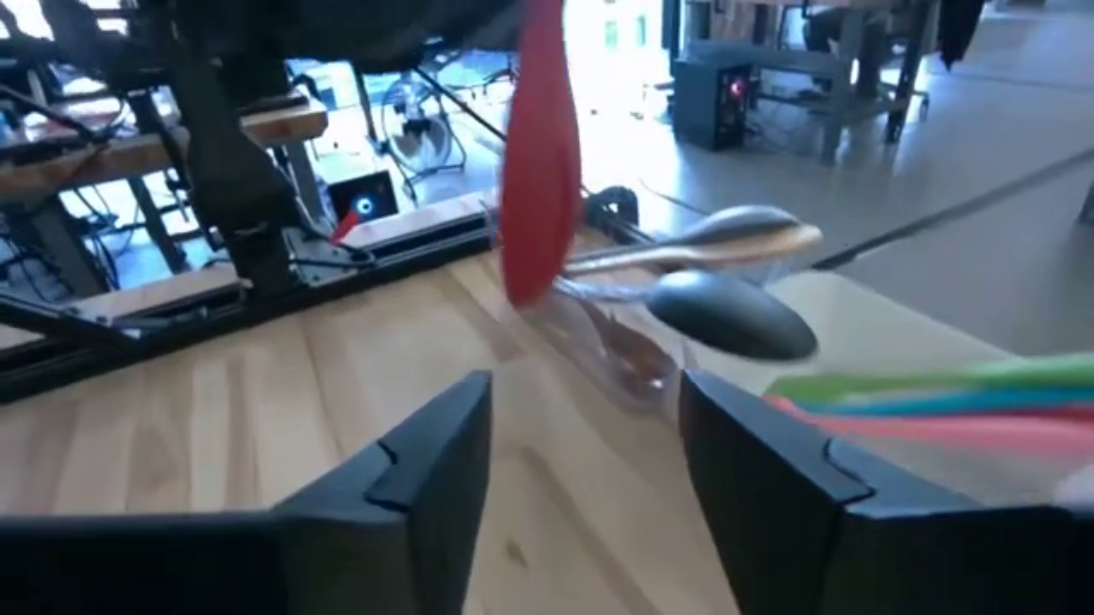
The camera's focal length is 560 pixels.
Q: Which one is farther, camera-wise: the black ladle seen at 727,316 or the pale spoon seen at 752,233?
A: the pale spoon
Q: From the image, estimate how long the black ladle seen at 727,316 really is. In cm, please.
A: 8.8cm
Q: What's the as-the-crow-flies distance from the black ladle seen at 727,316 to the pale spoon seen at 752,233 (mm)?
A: 129mm
